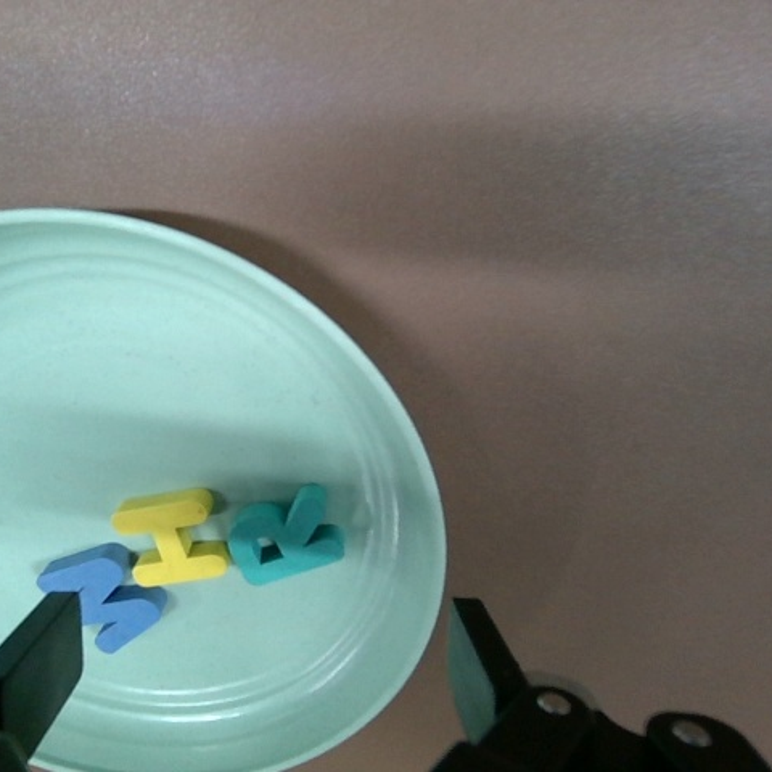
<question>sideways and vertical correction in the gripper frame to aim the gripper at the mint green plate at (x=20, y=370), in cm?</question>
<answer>7.6 to the left / 6.7 up</answer>
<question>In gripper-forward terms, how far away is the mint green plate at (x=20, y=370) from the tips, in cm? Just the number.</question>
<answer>2.9</answer>
